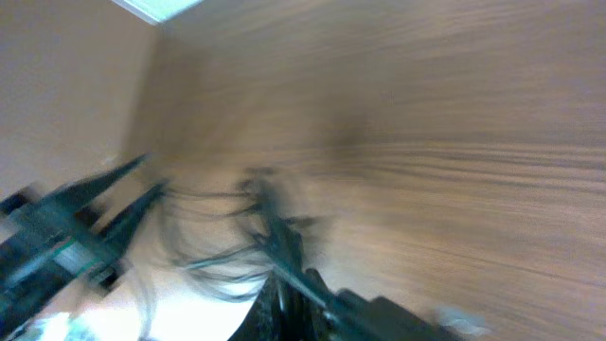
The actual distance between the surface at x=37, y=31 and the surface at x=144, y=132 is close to 12.6 inches.
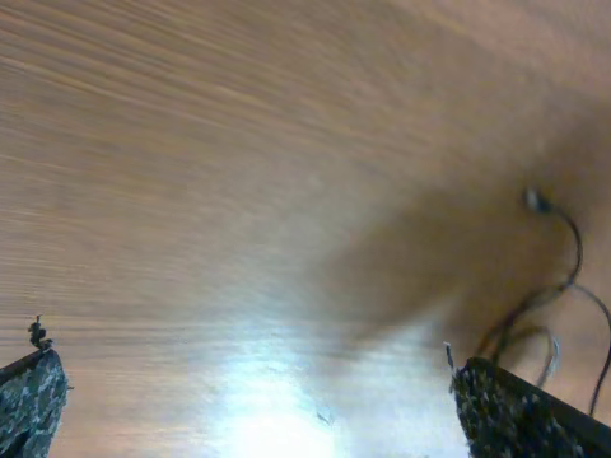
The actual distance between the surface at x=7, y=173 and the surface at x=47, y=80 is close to 2.2 inches.
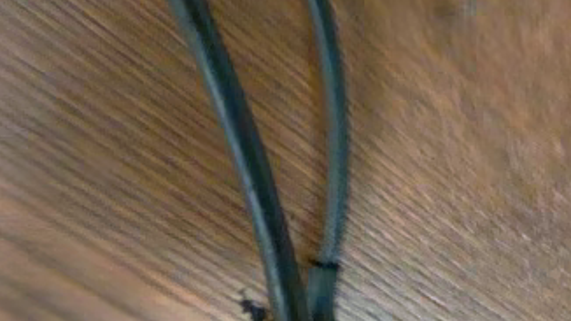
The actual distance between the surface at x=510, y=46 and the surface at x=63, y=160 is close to 3.3 inches.
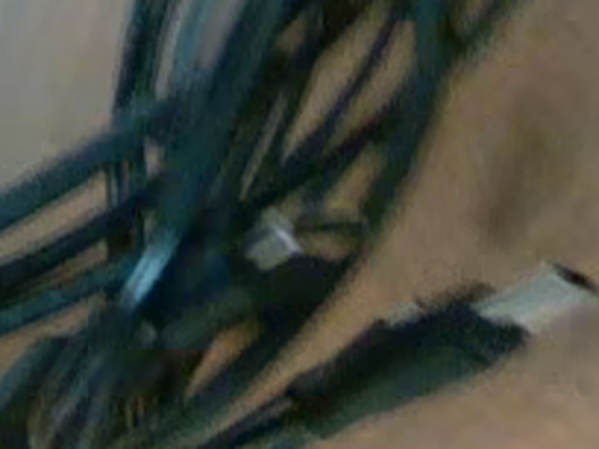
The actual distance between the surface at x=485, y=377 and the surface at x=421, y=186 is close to 2.4 inches.
